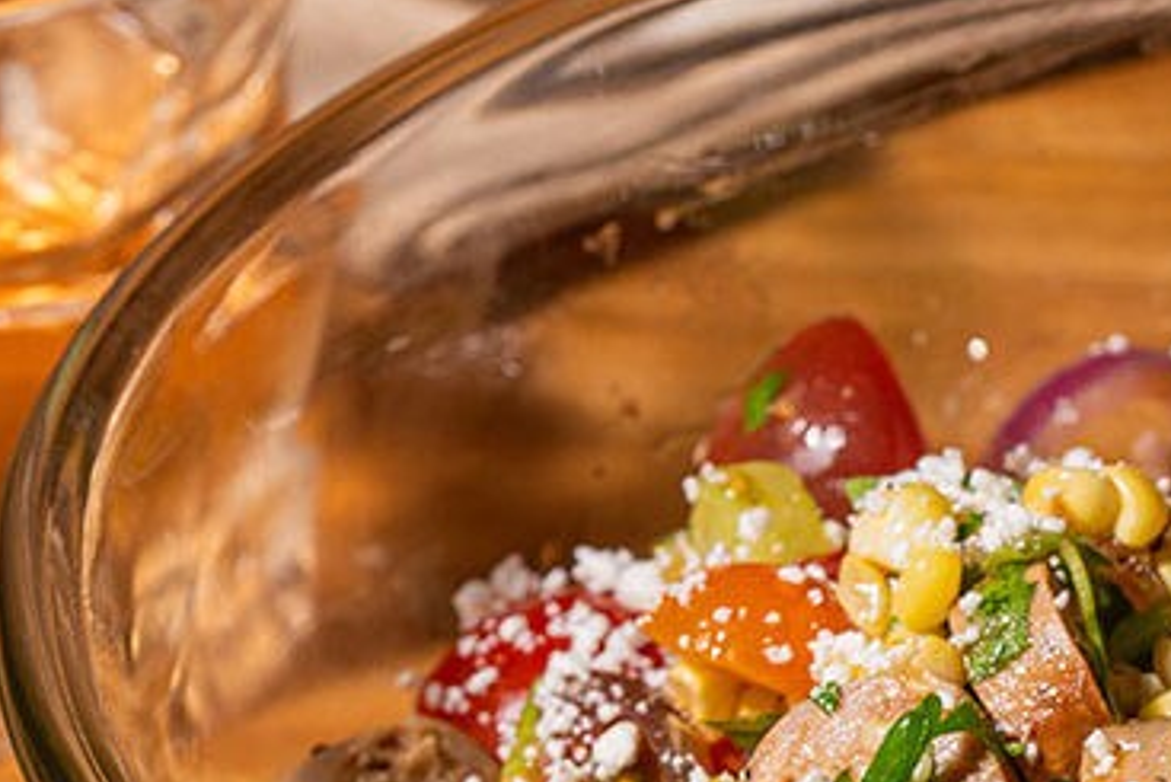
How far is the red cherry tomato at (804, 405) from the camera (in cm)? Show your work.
Edges: (707, 446), (927, 446)
Physical span ≈ 2.2 cm
Span in pixels = 927 − 707 = 220 px
Focal length ≈ 10780 px
Depth = focal length × physical span ÷ span in pixels = 10780 × 2.2 ÷ 220 = 107.8 cm
